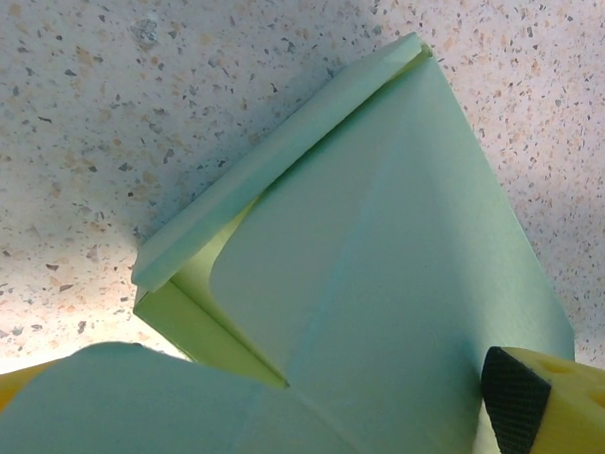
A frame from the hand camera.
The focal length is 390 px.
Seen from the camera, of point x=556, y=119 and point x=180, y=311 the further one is point x=556, y=119.
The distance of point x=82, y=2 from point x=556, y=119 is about 8.3 inches.
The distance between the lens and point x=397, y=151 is 3.6 inches.
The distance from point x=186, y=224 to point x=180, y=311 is 1.2 inches.
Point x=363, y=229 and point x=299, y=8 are 3.7 inches apart.
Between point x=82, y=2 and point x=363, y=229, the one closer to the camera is point x=363, y=229.
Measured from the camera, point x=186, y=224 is 4.5 inches away.
